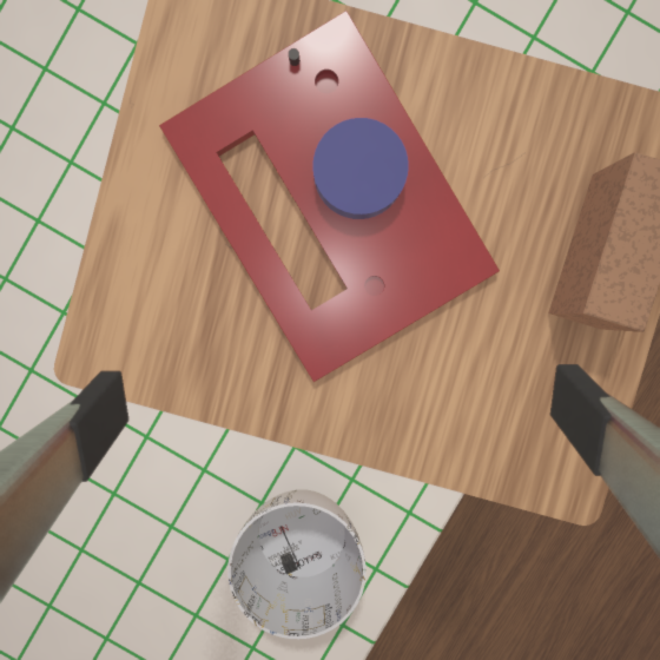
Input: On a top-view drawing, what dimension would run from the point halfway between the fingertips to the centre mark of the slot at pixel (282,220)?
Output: Roughly 3.1 inches
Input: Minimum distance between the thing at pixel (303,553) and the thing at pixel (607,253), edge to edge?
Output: Roughly 6.4 inches
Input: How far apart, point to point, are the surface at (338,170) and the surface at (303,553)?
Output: Roughly 8.9 inches
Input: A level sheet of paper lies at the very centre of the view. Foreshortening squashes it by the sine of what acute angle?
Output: Roughly 88°
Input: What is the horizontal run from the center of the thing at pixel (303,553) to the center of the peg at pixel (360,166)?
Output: Roughly 8.5 inches
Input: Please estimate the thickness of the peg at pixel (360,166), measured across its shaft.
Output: Roughly 2.1 inches
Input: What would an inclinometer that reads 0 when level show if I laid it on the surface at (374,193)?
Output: Roughly 0°
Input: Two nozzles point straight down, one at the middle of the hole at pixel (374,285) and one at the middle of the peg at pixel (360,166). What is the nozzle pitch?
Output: Roughly 2.6 inches
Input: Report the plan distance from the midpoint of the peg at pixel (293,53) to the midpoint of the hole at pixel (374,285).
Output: Roughly 5.4 inches
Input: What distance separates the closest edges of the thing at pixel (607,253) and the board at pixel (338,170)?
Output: Roughly 1.5 inches
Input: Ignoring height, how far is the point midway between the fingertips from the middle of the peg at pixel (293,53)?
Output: Roughly 6.6 inches
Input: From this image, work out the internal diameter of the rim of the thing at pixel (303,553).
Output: Roughly 2.7 inches
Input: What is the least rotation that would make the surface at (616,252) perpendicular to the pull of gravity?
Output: Roughly 0°
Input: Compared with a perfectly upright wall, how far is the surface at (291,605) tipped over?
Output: Roughly 11°
